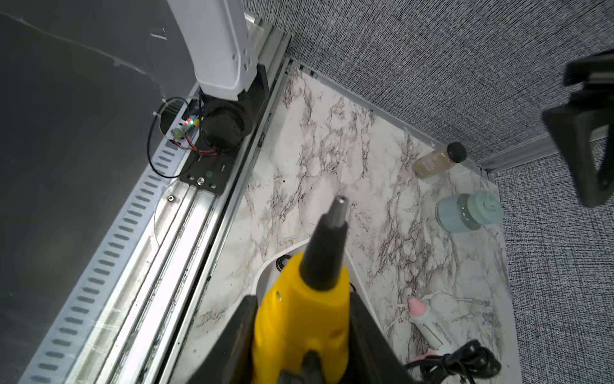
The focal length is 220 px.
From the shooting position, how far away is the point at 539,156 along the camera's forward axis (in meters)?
0.582

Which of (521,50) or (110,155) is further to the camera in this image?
(521,50)

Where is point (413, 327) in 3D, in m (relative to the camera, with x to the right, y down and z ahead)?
(0.223, 0.259, 0.421)

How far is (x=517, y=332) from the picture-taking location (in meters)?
0.518

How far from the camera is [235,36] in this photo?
0.727 feet

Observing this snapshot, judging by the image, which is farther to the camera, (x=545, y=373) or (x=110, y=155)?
(x=545, y=373)

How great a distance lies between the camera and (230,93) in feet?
0.874

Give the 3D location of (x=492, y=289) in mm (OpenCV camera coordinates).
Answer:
(475, 236, 527)

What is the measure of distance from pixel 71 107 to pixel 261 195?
325 mm

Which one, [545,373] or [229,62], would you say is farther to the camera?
[545,373]

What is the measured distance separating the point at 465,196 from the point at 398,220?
15.9 cm

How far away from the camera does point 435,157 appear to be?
0.500 metres

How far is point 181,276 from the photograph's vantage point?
0.311 meters

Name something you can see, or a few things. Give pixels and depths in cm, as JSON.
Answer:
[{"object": "brown bottle", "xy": [438, 159], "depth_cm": 49.3}, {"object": "teal jar", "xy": [468, 211], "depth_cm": 45.8}, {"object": "yellow hot melt glue gun", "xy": [301, 319], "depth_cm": 6.8}]

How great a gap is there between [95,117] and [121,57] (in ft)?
0.404

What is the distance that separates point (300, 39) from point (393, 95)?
27.1 cm

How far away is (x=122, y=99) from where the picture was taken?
36.9 cm

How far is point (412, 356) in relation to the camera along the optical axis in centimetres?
40.2
